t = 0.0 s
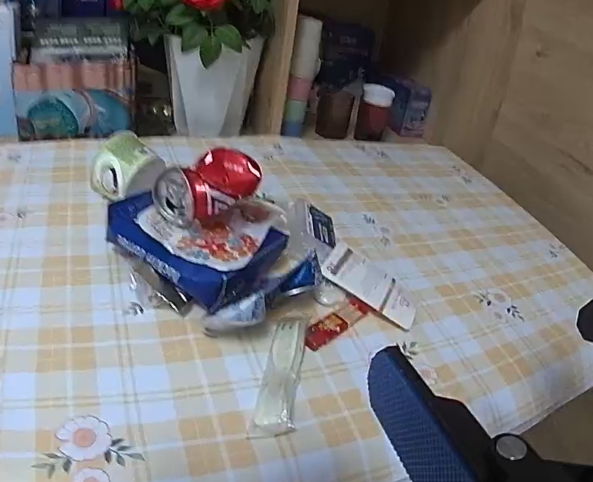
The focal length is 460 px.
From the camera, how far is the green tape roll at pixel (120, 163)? 477 mm
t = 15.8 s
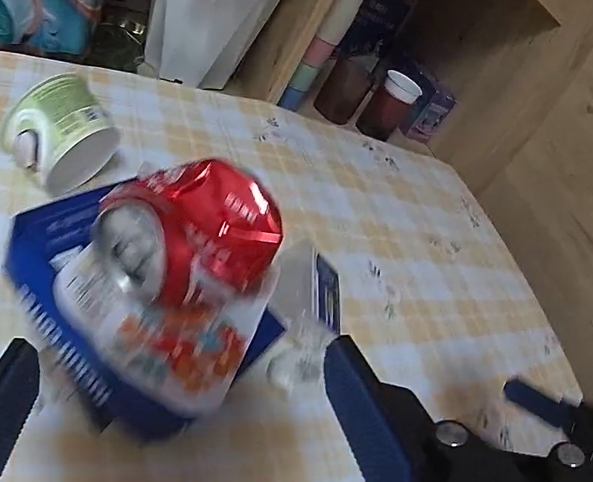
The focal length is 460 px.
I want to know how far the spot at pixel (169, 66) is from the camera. 541 mm
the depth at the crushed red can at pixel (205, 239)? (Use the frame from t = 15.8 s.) 231 mm
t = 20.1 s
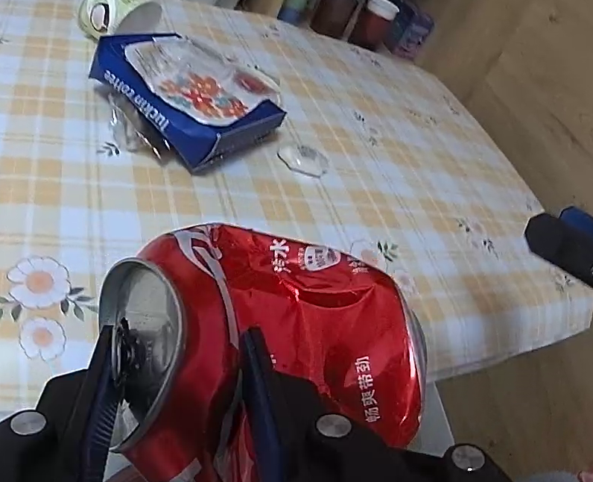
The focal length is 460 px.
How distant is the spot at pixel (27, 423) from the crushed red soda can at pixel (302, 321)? 90 mm
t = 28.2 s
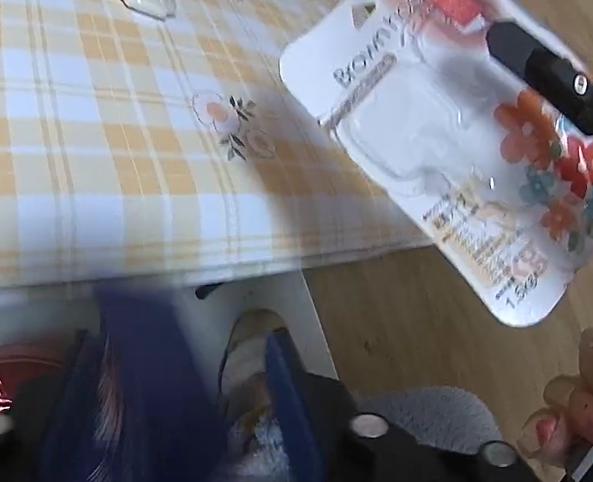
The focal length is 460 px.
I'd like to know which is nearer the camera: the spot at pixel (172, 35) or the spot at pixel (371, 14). the spot at pixel (371, 14)
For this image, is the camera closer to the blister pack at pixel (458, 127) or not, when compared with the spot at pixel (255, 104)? yes
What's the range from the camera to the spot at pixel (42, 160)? 198 mm
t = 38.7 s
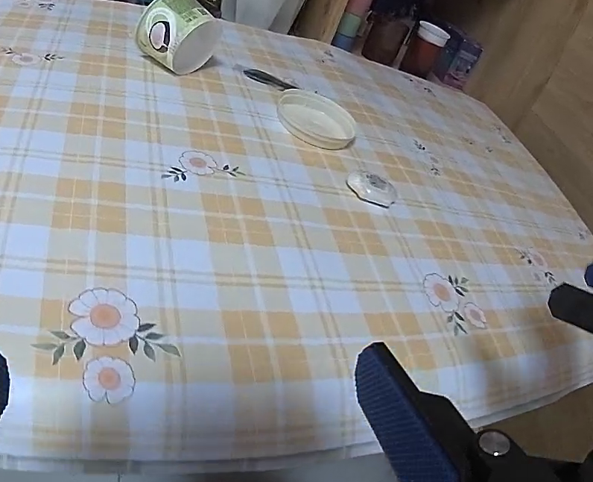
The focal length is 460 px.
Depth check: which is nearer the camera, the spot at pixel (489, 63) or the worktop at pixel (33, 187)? the worktop at pixel (33, 187)
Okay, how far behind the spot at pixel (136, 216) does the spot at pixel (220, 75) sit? 191 mm
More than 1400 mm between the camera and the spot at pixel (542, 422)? no
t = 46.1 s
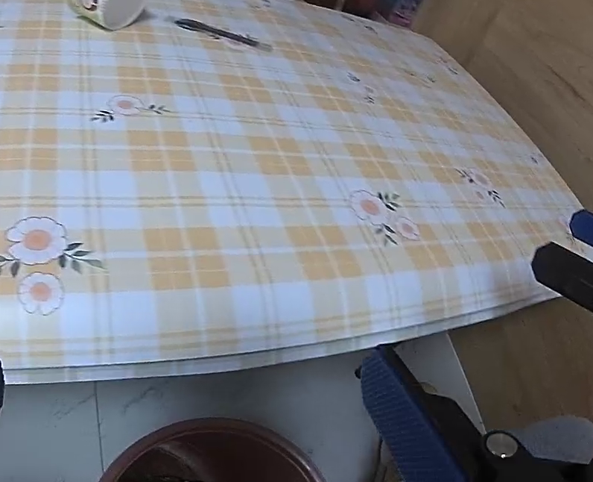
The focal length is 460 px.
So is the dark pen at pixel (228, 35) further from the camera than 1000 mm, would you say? no
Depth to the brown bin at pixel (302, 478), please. 460 mm
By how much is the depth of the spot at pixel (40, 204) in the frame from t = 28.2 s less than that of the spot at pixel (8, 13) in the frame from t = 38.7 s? 234 mm
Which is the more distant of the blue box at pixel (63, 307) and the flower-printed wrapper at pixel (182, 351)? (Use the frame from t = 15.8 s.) the flower-printed wrapper
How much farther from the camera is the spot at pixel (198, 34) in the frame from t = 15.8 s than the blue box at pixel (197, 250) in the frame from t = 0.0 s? 107 mm
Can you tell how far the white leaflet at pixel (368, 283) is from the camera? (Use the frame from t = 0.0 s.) 468 mm
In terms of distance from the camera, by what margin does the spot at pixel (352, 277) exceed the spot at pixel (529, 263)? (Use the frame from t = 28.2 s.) 783 mm
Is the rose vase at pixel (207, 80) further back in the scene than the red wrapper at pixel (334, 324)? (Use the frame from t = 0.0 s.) yes
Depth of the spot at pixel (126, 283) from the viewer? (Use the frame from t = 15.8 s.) 232 mm
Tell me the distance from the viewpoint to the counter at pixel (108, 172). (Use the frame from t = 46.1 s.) 305 mm
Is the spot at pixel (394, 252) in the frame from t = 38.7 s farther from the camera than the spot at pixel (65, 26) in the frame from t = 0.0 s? no
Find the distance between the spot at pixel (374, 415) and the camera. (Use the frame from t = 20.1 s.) 139 mm
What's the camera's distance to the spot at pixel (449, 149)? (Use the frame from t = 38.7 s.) 600 mm
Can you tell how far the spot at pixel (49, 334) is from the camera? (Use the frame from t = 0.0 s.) 341 mm
